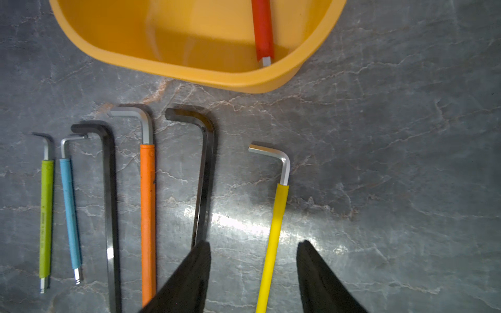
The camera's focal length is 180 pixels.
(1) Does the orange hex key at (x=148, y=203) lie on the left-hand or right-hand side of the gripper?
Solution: left
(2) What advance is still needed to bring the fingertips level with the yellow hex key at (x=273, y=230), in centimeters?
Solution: 4.1 cm
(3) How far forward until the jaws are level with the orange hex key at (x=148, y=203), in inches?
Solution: 2.4 in
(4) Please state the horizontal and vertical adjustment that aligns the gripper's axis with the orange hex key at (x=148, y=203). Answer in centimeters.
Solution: left by 9.4 cm / down by 2.2 cm
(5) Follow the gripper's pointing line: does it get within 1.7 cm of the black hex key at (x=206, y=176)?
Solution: no
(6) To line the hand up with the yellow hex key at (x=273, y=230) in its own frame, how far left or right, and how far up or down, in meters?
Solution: right by 0.019 m / down by 0.029 m
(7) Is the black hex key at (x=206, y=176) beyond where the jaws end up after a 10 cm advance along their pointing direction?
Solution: no
